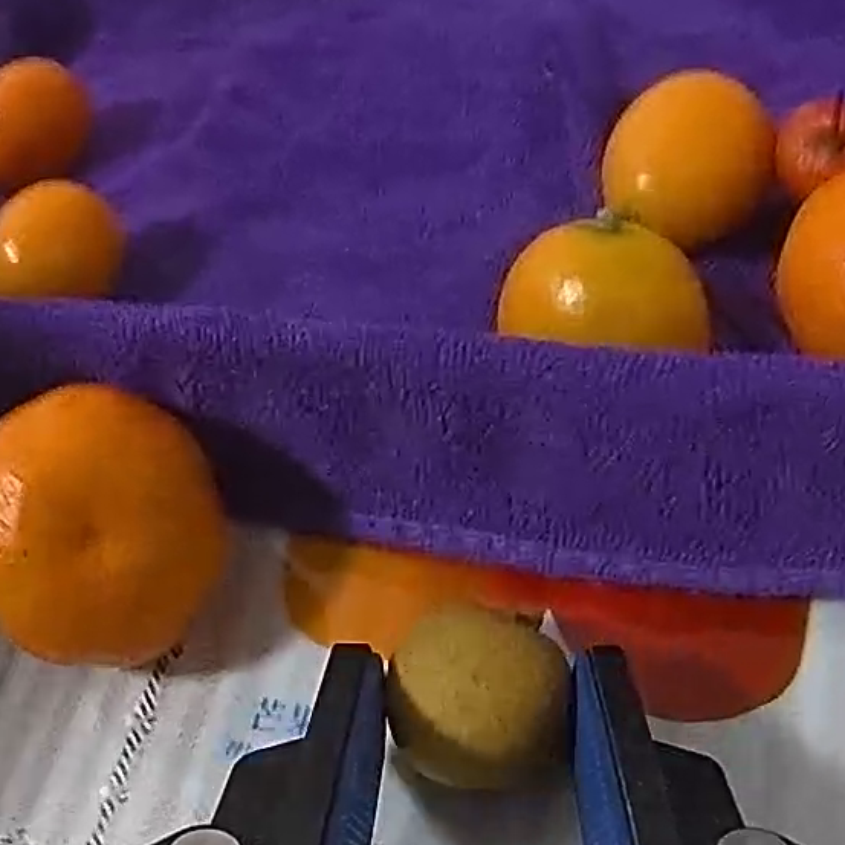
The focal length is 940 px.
Before the grasp: does the yellow-green fruit located at (479, 680) fit within a 48 millimetres grip aperture?
A) No B) Yes
=> B
Which sits closer to the camera, the yellow-green fruit located at (479, 680) or the small red apple, in this frame?
A) the small red apple B) the yellow-green fruit
=> B
How far apart, point to point, are the yellow-green fruit located at (479, 680) and the small red apple located at (827, 136)?
A) 111 millimetres B) 186 millimetres
=> A
